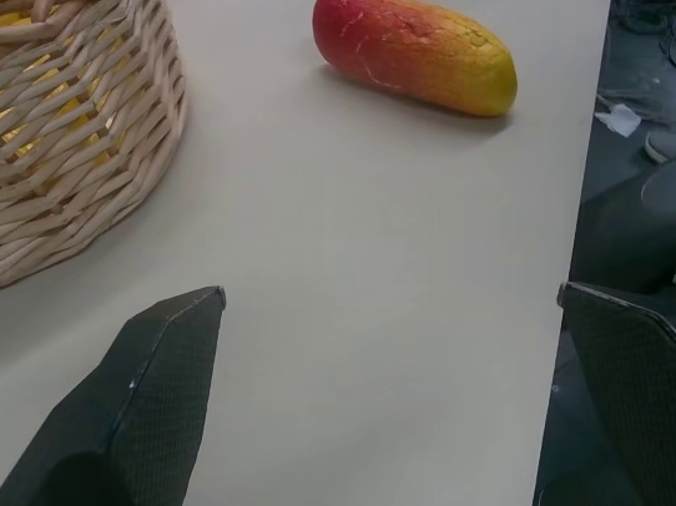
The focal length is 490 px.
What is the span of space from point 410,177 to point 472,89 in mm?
52

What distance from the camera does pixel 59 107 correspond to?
6.63 inches

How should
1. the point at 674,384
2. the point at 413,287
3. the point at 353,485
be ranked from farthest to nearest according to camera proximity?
the point at 413,287
the point at 353,485
the point at 674,384

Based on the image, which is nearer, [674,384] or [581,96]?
[674,384]

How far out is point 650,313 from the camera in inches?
2.95

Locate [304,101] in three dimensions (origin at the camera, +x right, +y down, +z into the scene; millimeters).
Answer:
(-19, -85, 279)

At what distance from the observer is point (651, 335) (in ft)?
0.24

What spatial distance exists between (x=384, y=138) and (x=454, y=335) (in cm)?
11.5

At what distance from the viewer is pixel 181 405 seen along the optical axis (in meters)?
0.07

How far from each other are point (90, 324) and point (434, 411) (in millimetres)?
143

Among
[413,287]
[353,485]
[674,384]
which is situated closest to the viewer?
[674,384]

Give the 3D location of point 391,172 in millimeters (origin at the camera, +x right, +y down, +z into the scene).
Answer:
(26, -39, 244)

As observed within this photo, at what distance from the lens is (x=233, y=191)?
9.53 inches

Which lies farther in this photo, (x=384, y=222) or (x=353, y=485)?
(x=384, y=222)

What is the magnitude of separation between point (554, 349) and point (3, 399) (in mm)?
212

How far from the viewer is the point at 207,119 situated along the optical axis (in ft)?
0.90

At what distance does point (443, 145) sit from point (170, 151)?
0.441 ft

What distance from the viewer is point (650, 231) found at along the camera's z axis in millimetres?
406

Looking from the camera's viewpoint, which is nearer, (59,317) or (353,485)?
(353,485)

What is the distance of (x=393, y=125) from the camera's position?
263mm

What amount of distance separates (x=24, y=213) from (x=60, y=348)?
0.183ft

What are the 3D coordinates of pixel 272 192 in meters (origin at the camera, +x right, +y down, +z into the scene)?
(-0.032, -0.029, 0.240)

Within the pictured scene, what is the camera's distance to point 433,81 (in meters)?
0.25
